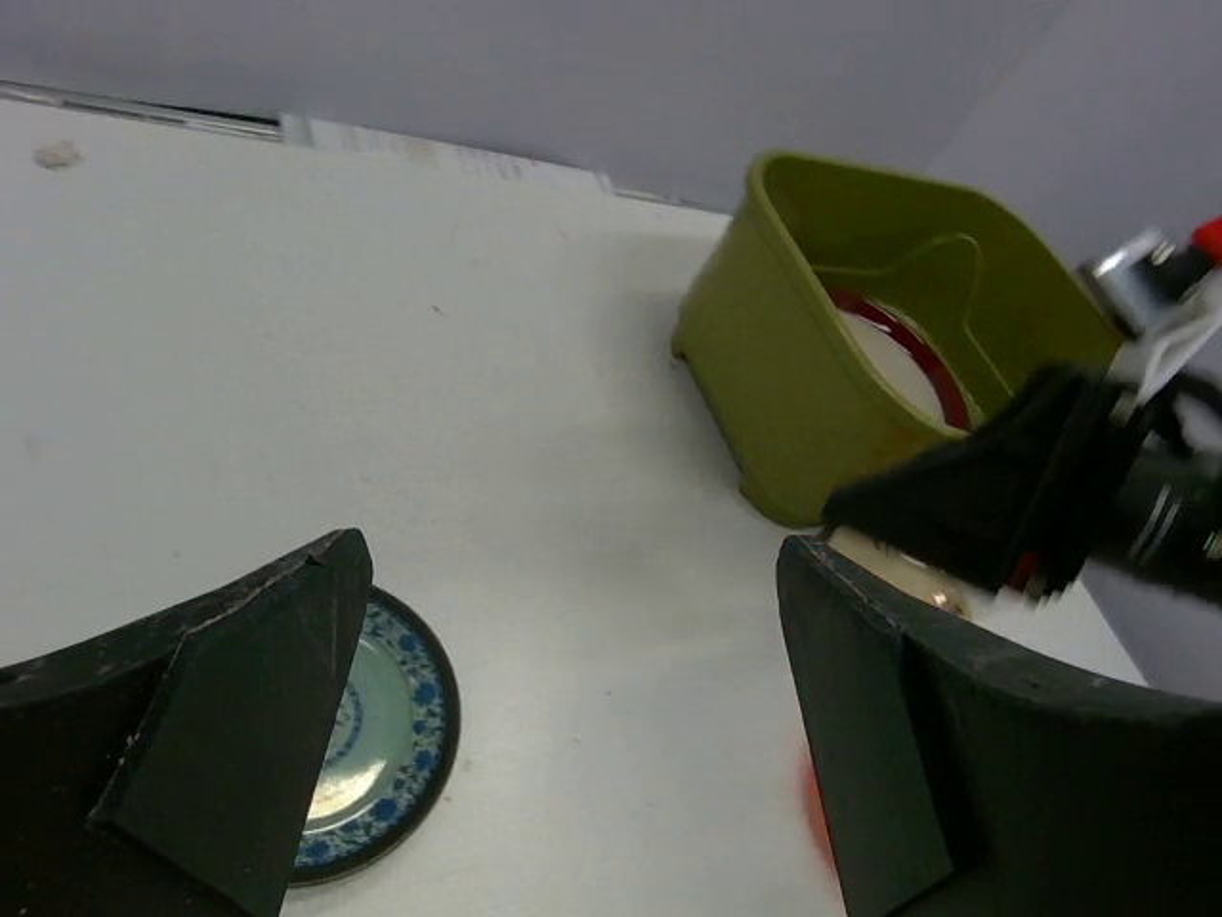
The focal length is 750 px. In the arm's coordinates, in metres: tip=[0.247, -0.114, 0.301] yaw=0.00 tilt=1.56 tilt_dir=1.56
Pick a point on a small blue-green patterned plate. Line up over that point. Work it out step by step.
Small blue-green patterned plate: at (392, 746)
Going straight down, the gripper lands at: (330, 836)
Gap right in the picture ≈ 0.022 m
Gap up in the picture ≈ 0.046 m
Picture right, in the arm's axes = (cos(yaw), sin(yaw)) = (cos(0.00), sin(0.00)) = (1.000, 0.000)
Picture up, in the arm's axes = (-sin(yaw), cos(yaw)) = (0.000, 1.000)
Move = gap right × picture right + gap up × picture up = 0.022 × (1.000, 0.000) + 0.046 × (0.000, 1.000) = (0.022, 0.046) m
New position = tip + move = (0.247, -0.114) + (0.022, 0.046) = (0.269, -0.068) m
Length of the move = √(0.022² + 0.046²) = 0.051 m
Lined up already (within 0.02 m)? 0.051 ≥ 0.02, so no
